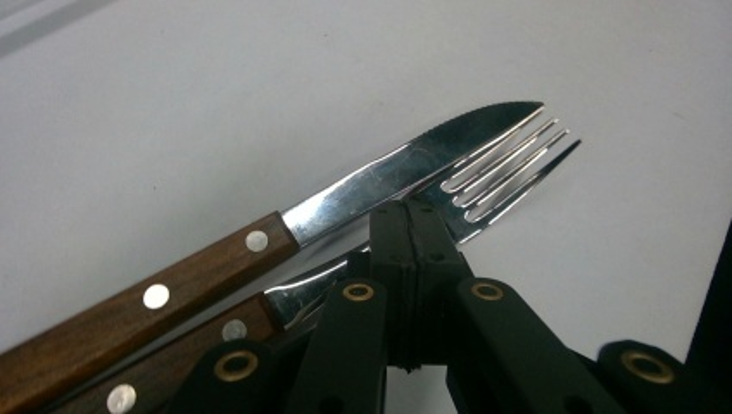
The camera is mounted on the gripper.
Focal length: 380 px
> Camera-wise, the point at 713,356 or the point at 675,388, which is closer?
The point at 675,388.
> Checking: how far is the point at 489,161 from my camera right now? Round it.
11 centimetres.
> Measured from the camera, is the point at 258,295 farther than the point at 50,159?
No.
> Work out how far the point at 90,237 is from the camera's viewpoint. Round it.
11 centimetres.
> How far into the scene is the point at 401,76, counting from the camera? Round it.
14 centimetres.
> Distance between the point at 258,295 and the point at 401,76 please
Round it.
10 centimetres.
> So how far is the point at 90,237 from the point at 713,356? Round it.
19 centimetres.
